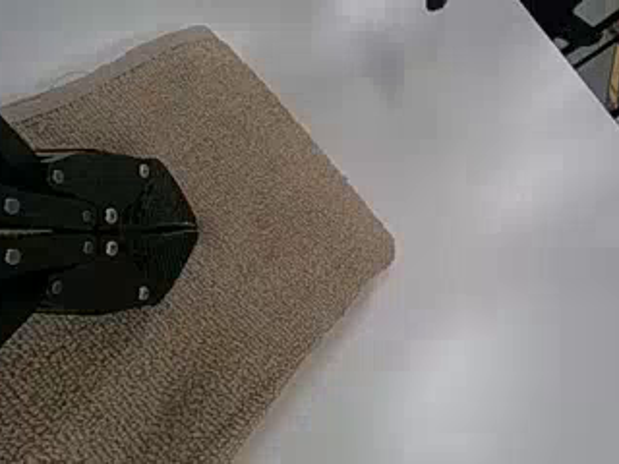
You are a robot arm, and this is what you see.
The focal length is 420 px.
What's the distance to point (x=335, y=319) from the camera position in millimeters? Roughly is fine. Answer in a sentence. Seen from the camera, point (x=335, y=319) lies at a depth of 232 mm.
What's the distance to point (x=335, y=312) from the camera position in millimeters? Roughly is fine. Answer in a sentence. Seen from the camera, point (x=335, y=312) lies at a depth of 234 mm.
What's the distance to point (x=354, y=163) from the camera position in millimeters? Roughly is fine. Answer in a sentence. Seen from the camera, point (x=354, y=163) lies at a depth of 284 mm.
What's the distance to point (x=167, y=298) from the camera position in millimeters? Roughly is fine. Answer in a sentence. Seen from the camera, point (x=167, y=298) lies at a depth of 198 mm.
